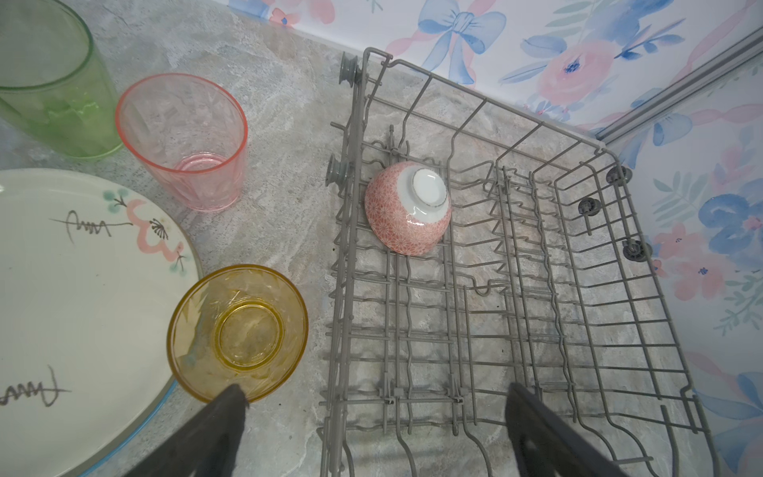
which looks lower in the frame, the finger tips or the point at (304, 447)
In the frame, the point at (304, 447) appears lower than the finger tips.
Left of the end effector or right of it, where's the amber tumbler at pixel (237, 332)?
From what I can see, left.
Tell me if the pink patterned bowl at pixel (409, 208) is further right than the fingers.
yes
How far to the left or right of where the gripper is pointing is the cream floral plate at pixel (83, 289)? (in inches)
About 8.5 inches to the left, I think.
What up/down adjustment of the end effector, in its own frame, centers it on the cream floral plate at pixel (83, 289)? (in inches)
The gripper should go 1.1 inches down.
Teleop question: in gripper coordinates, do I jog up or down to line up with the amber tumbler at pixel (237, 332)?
Go down.
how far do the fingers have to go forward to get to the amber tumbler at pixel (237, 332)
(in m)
0.130 meters forward.
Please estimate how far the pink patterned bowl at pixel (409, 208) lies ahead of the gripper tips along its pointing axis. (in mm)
220 millimeters more.
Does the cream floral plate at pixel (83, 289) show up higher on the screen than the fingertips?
Yes.
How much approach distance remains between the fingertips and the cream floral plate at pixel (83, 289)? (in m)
That'd be 0.105 meters.
